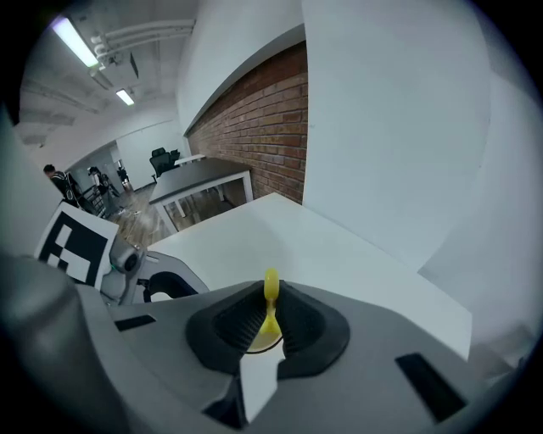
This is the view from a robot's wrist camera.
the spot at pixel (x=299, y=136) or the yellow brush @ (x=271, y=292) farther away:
The spot at pixel (x=299, y=136).
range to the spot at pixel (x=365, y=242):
29.6 centimetres.
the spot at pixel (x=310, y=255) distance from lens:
28.4 centimetres.
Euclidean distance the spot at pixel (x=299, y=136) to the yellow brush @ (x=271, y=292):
65.0 centimetres.
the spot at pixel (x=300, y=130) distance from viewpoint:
52.6 centimetres.
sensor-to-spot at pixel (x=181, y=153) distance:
353.5 centimetres.
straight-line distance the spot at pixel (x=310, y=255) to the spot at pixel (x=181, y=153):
508.7 centimetres.
